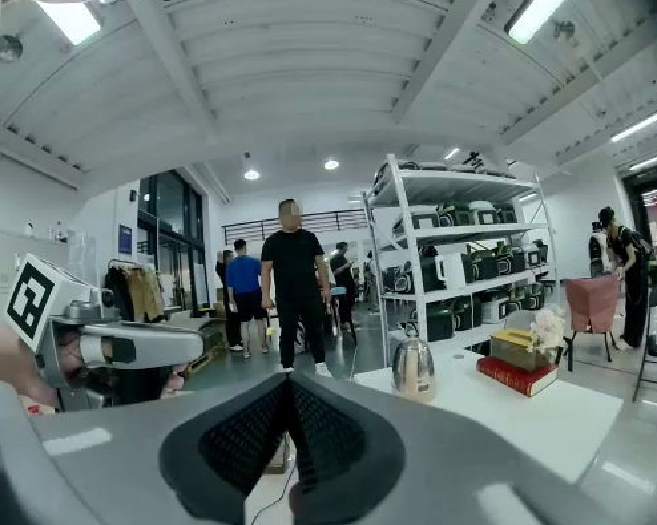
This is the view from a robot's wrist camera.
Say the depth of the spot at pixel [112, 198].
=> 191.6 centimeters from the camera.
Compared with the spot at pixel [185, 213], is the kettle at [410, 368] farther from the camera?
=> No.
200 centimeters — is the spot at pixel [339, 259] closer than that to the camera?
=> No.
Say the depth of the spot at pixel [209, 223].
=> Approximately 594.8 centimeters.
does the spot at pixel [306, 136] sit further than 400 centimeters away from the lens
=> No.
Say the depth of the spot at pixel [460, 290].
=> Around 129.5 centimeters.
